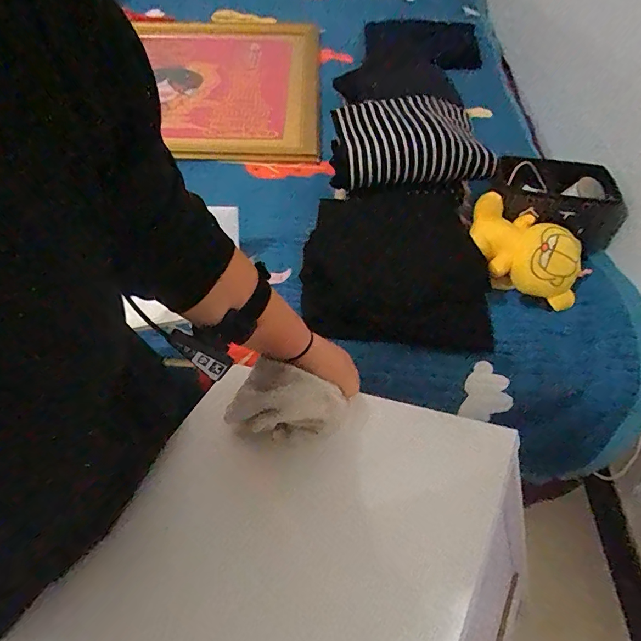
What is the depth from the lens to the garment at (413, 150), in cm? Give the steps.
Edges: (333, 169), (496, 156)
Real size across the view ≈ 30.6 cm
Apparent size = √((496 - 333)² + (169 - 156)²) = 164 px
Focal length ≈ 440 px
Distance from the camera = focal length · real size / apparent size = 440 · 30.6 / 164 = 82.1 cm
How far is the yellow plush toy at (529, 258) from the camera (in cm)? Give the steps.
Edges: (472, 212), (590, 272)
Real size across the view ≈ 22.4 cm
Apparent size = √((590 - 472)² + (272 - 212)²) = 132 px
Distance from the camera = focal length · real size / apparent size = 440 · 22.4 / 132 = 74.7 cm
